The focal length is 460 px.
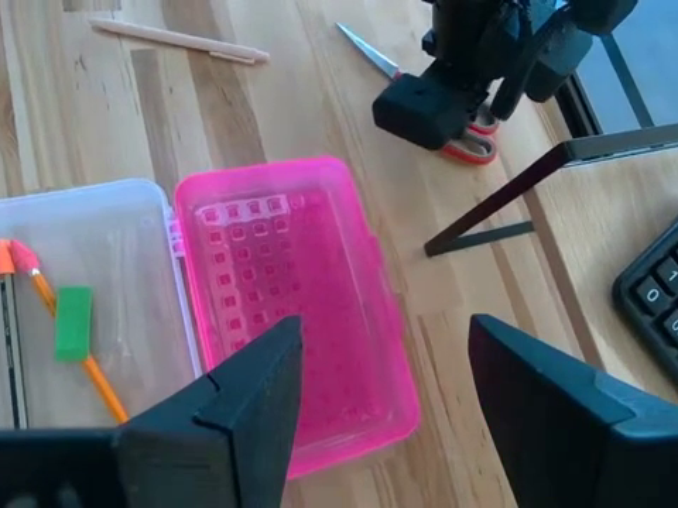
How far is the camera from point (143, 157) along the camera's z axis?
0.358 metres

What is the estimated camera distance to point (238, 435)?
61mm

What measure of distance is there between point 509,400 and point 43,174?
36.3cm

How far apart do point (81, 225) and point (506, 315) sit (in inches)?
13.56

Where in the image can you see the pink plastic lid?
[300, 311]

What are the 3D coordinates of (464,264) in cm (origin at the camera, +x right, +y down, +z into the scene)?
(11.0, 0.9, 40.0)

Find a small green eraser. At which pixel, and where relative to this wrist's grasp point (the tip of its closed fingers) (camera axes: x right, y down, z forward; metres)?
[72, 323], offset (-0.185, 0.026, 0.190)

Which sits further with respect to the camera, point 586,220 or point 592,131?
point 592,131

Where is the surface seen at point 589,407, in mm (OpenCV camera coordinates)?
(35, 21, 62)

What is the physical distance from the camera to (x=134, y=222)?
33.9 centimetres

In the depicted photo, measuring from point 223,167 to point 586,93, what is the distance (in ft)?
1.257

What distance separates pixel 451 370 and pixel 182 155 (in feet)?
0.903

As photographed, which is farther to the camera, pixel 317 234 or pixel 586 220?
pixel 317 234

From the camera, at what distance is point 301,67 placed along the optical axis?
41.7 centimetres

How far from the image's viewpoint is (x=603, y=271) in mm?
252

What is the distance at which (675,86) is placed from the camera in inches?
75.03

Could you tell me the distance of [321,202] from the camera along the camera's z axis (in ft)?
1.246

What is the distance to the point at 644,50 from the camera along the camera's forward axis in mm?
1925

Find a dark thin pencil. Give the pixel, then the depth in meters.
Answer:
[9, 339], 0.301 meters

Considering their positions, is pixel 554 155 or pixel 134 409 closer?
pixel 554 155
